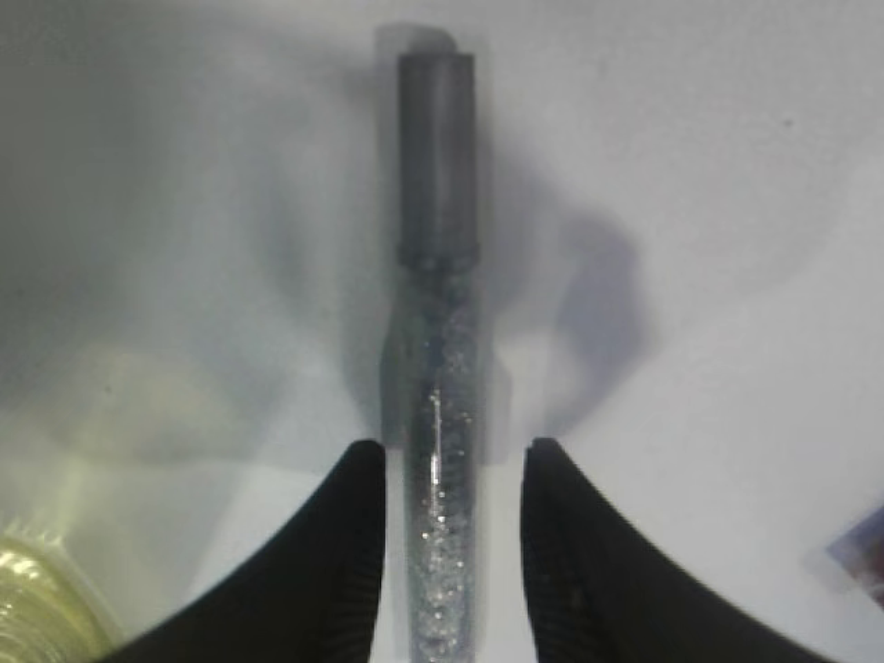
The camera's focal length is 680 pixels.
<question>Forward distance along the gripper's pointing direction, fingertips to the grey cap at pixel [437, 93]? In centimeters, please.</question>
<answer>1.0 centimeters</answer>
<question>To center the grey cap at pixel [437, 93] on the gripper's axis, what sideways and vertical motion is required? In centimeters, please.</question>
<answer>left: 0.3 centimeters; up: 6.6 centimeters</answer>
